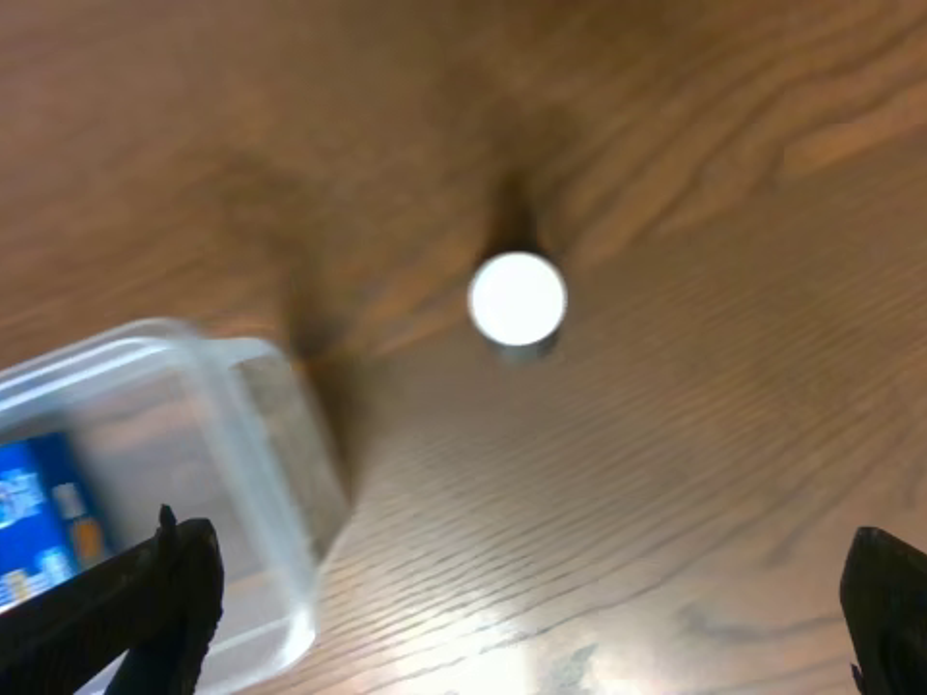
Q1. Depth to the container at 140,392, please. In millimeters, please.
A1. 308 mm

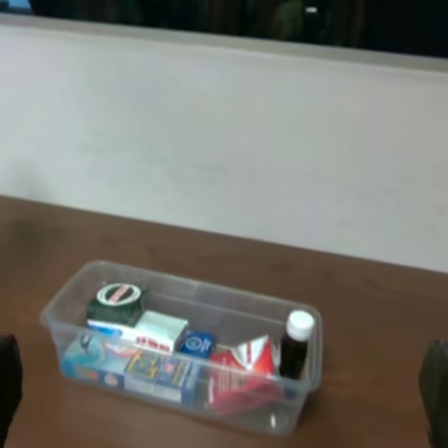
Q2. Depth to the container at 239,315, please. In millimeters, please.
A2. 540 mm

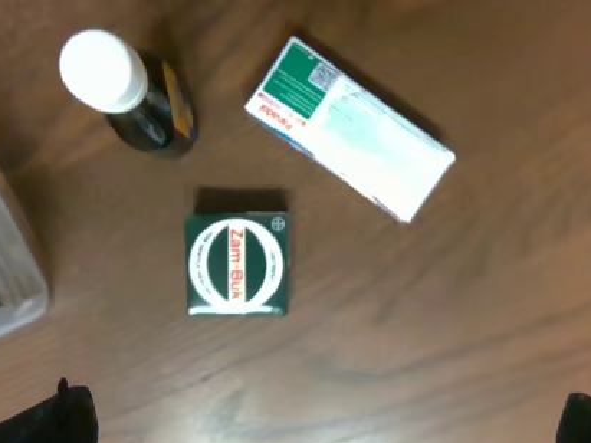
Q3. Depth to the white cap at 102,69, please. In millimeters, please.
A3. 186 mm

